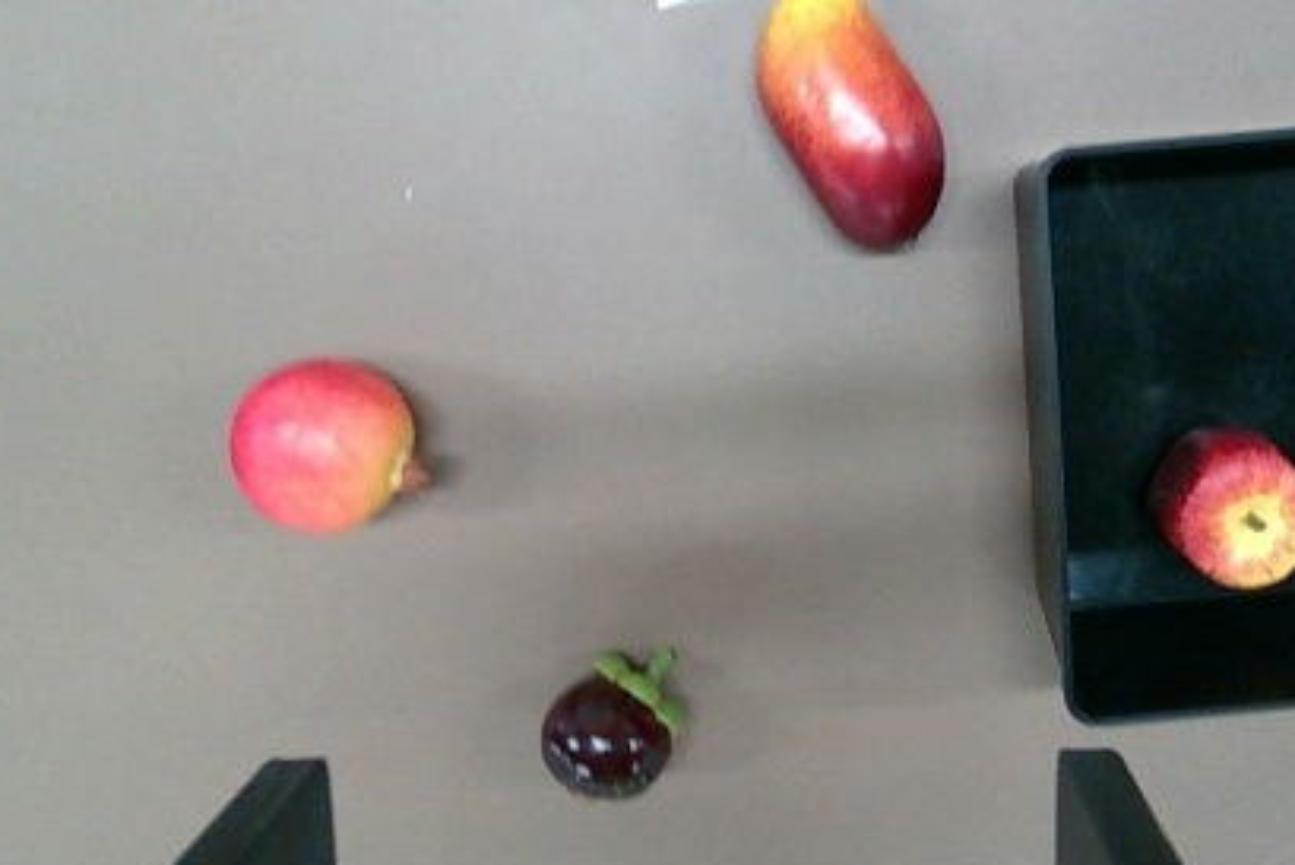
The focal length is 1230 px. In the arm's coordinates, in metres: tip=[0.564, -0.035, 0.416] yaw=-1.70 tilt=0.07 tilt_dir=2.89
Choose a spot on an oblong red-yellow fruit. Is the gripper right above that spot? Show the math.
Oblong red-yellow fruit: at (850, 112)
Going straight down, the gripper lands at: (765, 305)
Offset right in the picture ≈ 0.038 m
Offset up in the picture ≈ 0.090 m
Picture right, in the arm's axes = (cos(yaw), sin(yaw)) = (cos(-1.70), sin(-1.70)) = (-0.129, -0.992)
Picture up, in the arm's axes = (-sin(yaw), cos(yaw)) = (0.992, -0.129)
Move = offset right * picture right + offset up * picture up = 0.038 * (-0.129, -0.992) + 0.090 * (0.992, -0.129) = (0.084, -0.049) m
Goal = tip + move = (0.564, -0.035) + (0.084, -0.049) = (0.648, -0.084) m
Length of the move = sqrt(0.084^2 + (-0.049)^2) = 0.097 m
Lined up (within 0.02 m)? 0.097 >= 0.02, so no
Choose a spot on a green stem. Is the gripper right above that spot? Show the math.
Green stem: at (622, 673)
Going straight down, the gripper lands at: (765, 305)
Offset right in the picture ≈ -0.071 m
Offset up in the picture ≈ -0.173 m
Picture right, in the arm's axes = (cos(yaw), sin(yaw)) = (cos(-1.70), sin(-1.70)) = (-0.129, -0.992)
Picture up, in the arm's axes = (-sin(yaw), cos(yaw)) = (0.992, -0.129)
Move = offset right * picture right + offset up * picture up = -0.071 * (-0.129, -0.992) + (-0.173) * (0.992, -0.129) = (-0.162, 0.093) m
Goal = tip + move = (0.564, -0.035) + (-0.162, 0.093) = (0.402, 0.058) m
Length of the move = sqrt((-0.162)^2 + 0.093^2) = 0.187 m
Lined up (within 0.02 m)? 0.187 >= 0.02, so no
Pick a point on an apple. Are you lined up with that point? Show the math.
Apple: at (1233, 511)
Going straight down, the gripper lands at: (765, 305)
Offset right in the picture ≈ 0.205 m
Offset up in the picture ≈ -0.085 m
Picture right, in the arm's axes = (cos(yaw), sin(yaw)) = (cos(-1.70), sin(-1.70)) = (-0.129, -0.992)
Picture up, in the arm's axes = (-sin(yaw), cos(yaw)) = (0.992, -0.129)
Move = offset right * picture right + offset up * picture up = 0.205 * (-0.129, -0.992) + (-0.085) * (0.992, -0.129) = (-0.111, -0.192) m
Goal = tip + move = (0.564, -0.035) + (-0.111, -0.192) = (0.453, -0.227) m
Length of the move = sqrt((-0.111)^2 + (-0.192)^2) = 0.222 m
Lined up (within 0.02 m)? 0.222 >= 0.02, so no
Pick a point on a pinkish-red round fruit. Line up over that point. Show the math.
Pinkish-red round fruit: at (327, 448)
Going straight down, the gripper lands at: (765, 305)
Offset right in the picture ≈ -0.187 m
Offset up in the picture ≈ -0.048 m
Picture right, in the arm's axes = (cos(yaw), sin(yaw)) = (cos(-1.70), sin(-1.70)) = (-0.129, -0.992)
Picture up, in the arm's axes = (-sin(yaw), cos(yaw)) = (0.992, -0.129)
Move = offset right * picture right + offset up * picture up = -0.187 * (-0.129, -0.992) + (-0.048) * (0.992, -0.129) = (-0.023, 0.192) m
Goal = tip + move = (0.564, -0.035) + (-0.023, 0.192) = (0.541, 0.157) m
Length of the move = sqrt((-0.023)^2 + 0.192^2) = 0.193 m
Lined up before moving (within 0.02 m)? 0.193 >= 0.02, so no
